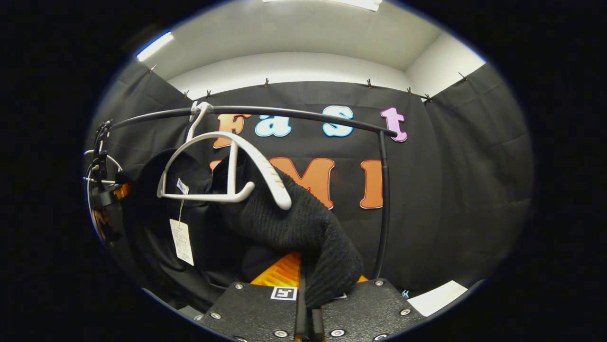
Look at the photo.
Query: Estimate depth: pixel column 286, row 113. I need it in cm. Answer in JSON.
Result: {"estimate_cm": 27.1}
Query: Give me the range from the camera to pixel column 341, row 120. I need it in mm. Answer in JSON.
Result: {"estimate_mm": 295}
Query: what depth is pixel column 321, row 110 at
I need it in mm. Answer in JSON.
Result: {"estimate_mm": 949}
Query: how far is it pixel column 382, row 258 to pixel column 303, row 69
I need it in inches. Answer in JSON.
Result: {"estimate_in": 64.8}
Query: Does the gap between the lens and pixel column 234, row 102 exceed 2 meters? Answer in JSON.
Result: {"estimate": false}
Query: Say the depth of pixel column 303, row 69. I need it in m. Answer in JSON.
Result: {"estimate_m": 1.137}
